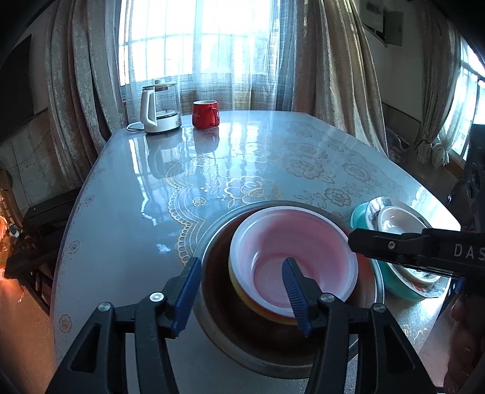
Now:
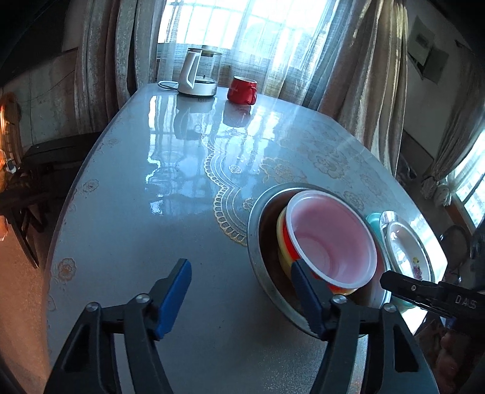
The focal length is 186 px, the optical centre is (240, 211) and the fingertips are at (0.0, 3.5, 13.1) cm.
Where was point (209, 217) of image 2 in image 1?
[173, 258]
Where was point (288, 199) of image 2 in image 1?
[236, 228]
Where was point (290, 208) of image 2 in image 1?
[238, 237]
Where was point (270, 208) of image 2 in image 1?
[219, 242]
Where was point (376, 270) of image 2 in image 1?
[359, 272]
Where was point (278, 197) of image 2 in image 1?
[226, 228]
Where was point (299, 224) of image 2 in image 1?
[262, 247]
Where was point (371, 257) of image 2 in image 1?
[350, 260]
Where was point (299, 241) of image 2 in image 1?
[265, 266]
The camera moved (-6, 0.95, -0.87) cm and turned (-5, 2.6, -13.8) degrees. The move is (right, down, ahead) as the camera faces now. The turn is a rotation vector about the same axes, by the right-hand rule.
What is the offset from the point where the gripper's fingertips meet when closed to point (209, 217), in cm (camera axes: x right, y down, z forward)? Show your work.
Match in image 1: (173, 258)
Lens distortion: too large to triangulate
Depth: about 21.1 cm
Right of the camera: about -3.7 cm
Down from the camera: about 0.7 cm
Offset = (right, down, depth) - fingertips = (-3.7, 0.7, 21.1) - (0.0, 3.5, 13.1) = (-3.7, -2.8, 8.0) cm
Is that point where the fingertips would close? no
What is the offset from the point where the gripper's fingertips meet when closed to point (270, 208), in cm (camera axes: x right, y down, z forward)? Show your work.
Match in image 1: (219, 242)
Lens distortion: small
With the camera's turn undone = (219, 242) rotated by (5, -2.6, 13.8) degrees = (206, 219)
Disparity in x = 206 - 270 = -64 px
Pixels from centre = 206 - 240 = -34 px
Depth = (focal length * move right - pixels from centre * move ahead) / disparity = (186 * (-6) - (-34) * (-0.87)) / (-64) = (-1116 - 29.58) / (-64) = -1145.58 / (-64) = 17.9 cm
Right of the camera = (x - centre x) * depth / focal length = (270 - 240) * 17.9 / 186 = 2.9 cm
Down from the camera = (y - centre y) * depth / focal length = (208 - 211) * 17.9 / 186 = -0.3 cm
Offset = (right, down, depth) - fingertips = (2.9, -0.3, 17.9) - (0.0, 3.5, 13.1) = (2.9, -3.8, 4.8) cm
Is that point where the fingertips would close? no
